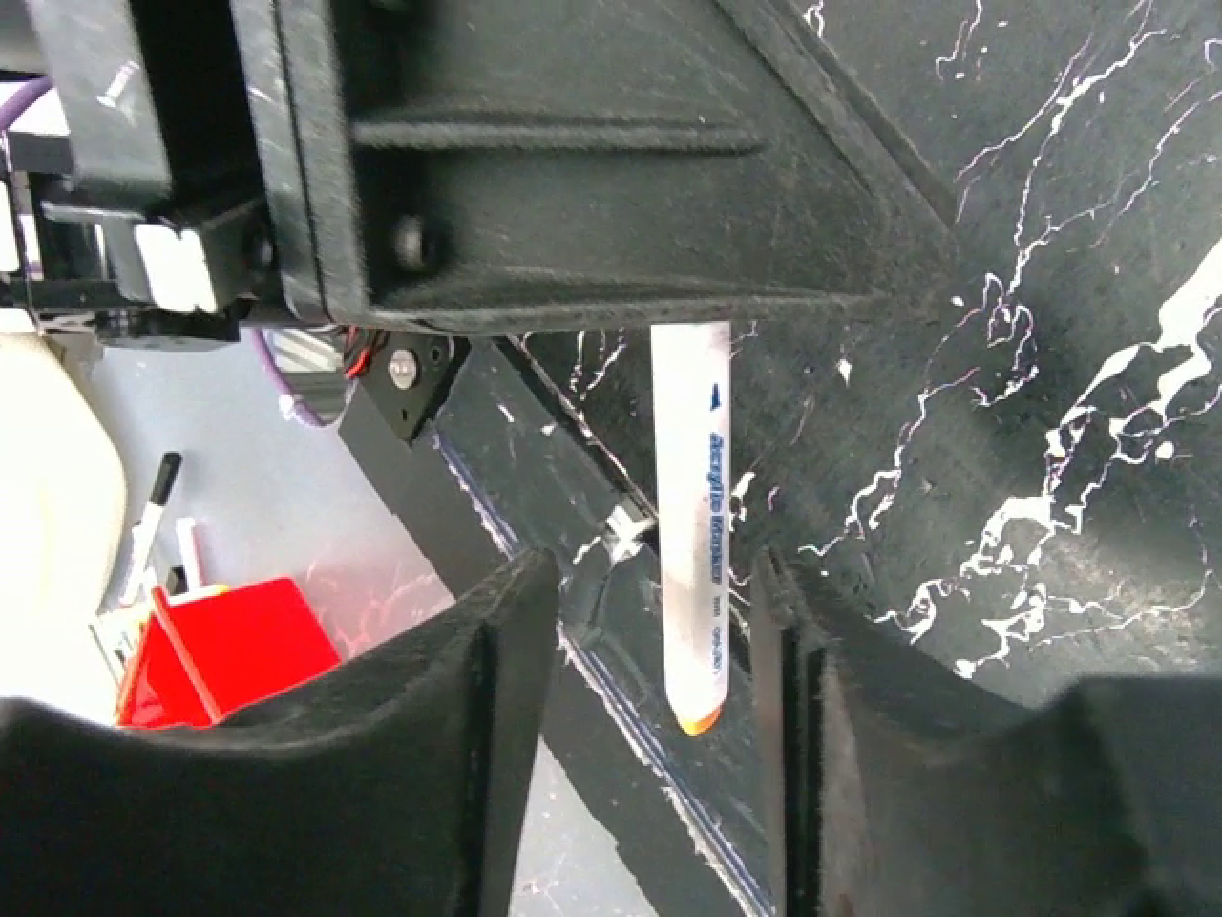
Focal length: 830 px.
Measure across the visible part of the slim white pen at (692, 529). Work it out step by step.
Physical size ≈ 1.2 cm
Endpoints: (659, 529), (726, 529)
Apparent size = 726 − 659 = 67 px
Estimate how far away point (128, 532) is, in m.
0.648
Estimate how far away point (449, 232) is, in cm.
10.9
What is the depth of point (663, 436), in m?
0.141
